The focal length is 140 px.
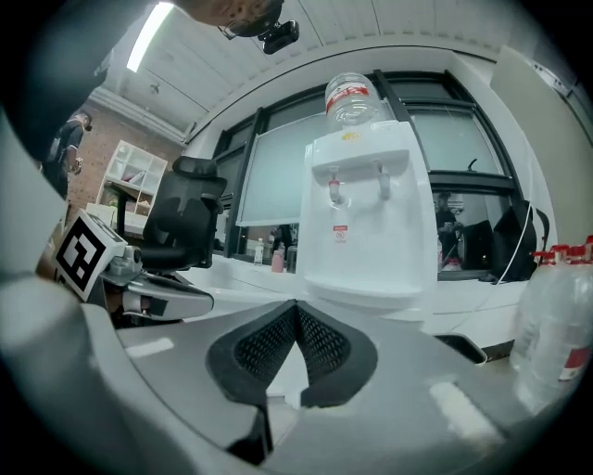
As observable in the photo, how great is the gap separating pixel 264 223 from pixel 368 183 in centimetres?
111.5

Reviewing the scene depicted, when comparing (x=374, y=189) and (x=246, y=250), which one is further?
(x=246, y=250)

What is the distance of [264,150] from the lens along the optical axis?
148.0cm

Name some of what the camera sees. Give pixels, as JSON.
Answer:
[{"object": "clear bottle", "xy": [350, 97]}]

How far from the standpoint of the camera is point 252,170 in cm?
150.5

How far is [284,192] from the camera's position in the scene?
125.5 cm

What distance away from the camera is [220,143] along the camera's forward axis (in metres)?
2.026

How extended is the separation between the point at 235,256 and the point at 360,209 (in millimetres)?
1337

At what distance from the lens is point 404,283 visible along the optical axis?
22.3 cm

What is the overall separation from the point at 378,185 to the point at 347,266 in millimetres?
199

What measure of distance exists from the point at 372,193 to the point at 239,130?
8.818 ft

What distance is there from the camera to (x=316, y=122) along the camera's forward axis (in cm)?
122.6

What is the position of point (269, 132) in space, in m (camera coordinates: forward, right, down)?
(1.527, -0.357, -1.276)

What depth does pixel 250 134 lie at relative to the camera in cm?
154.8

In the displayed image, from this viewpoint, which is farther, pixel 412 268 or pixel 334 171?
pixel 334 171

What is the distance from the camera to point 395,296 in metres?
0.196

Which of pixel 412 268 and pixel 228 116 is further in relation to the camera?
pixel 228 116

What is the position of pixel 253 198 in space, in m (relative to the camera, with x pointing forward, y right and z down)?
(1.423, -0.467, -0.372)
